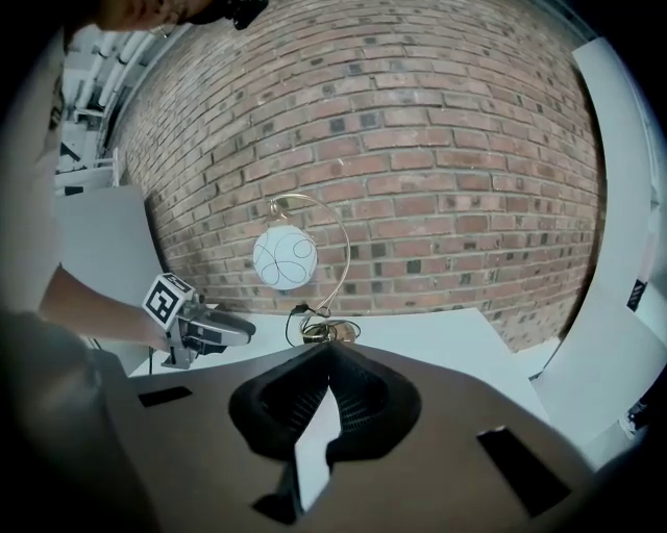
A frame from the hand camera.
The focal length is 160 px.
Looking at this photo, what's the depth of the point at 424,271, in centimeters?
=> Around 42.7 centimeters.
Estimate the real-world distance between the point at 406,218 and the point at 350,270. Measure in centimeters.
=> Around 21.8 centimeters.
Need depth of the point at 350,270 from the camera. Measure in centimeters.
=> Around 47.1 centimeters.
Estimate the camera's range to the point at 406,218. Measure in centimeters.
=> Around 38.7 centimeters.
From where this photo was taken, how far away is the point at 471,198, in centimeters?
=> Around 32.7 centimeters.
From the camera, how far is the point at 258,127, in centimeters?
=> Around 35.8 centimeters.
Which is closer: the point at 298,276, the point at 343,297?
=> The point at 298,276.
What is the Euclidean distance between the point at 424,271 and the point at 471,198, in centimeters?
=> Around 24.7 centimeters.
